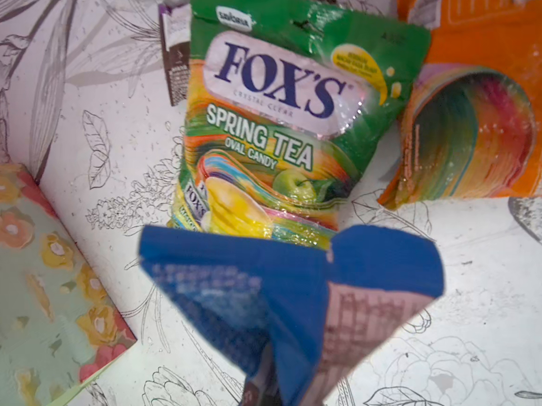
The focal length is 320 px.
1. Depth-wise, how much farther is the spot at [201, 117] than the spot at [336, 143] (centimeters)?
3.5
2. Estimate the camera's range to the spot at [13, 16]. Answer in centimeters.
29.8
3. Estimate how far from the lens the spot at [235, 42] is. Answer in centimeters.
17.4
4. Which has the larger distance to the camera, the spot at [106, 401] or the spot at [299, 207]?
spot at [106, 401]
5. The spot at [336, 143] is how far from the spot at [299, 207] (centimeters)?
3.6
